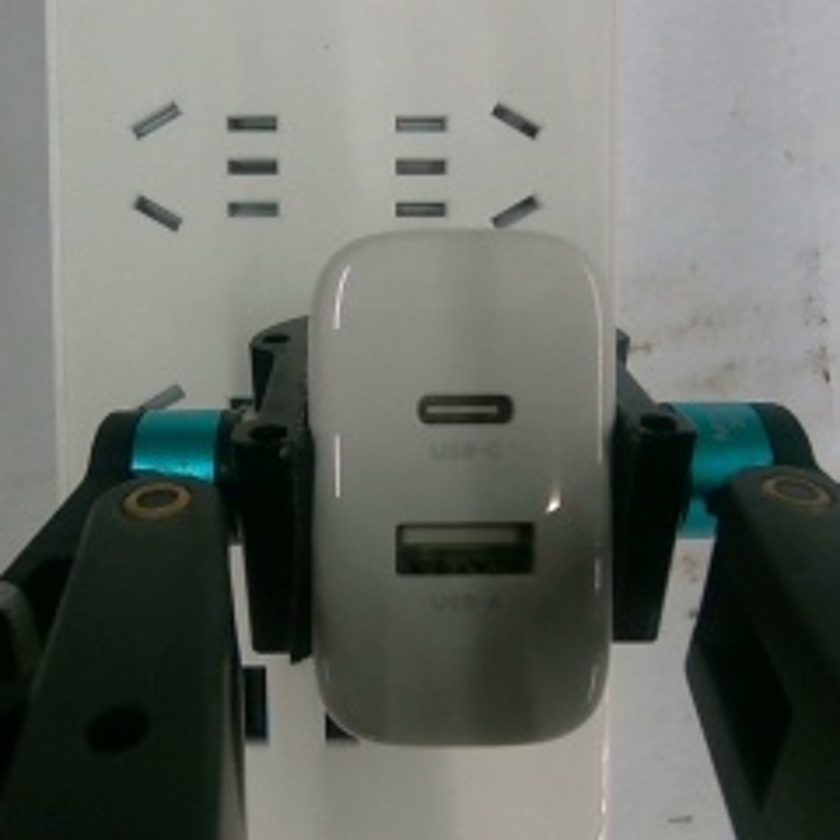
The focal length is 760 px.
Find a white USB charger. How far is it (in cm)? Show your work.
Pixel: (463, 474)
Edges: (456, 228), (463, 743)
Size in pixels = sqrt((463 - 456)^2 + (743 - 228)^2) = 515 px
True size: about 4.3 cm
Distance from the camera = focal length * true size / size in pixels = 760 * 4.3 / 515 = 6.3 cm
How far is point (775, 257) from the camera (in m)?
0.145
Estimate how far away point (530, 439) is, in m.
0.062
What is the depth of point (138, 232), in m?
0.114
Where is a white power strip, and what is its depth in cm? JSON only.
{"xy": [330, 106], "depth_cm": 11.3}
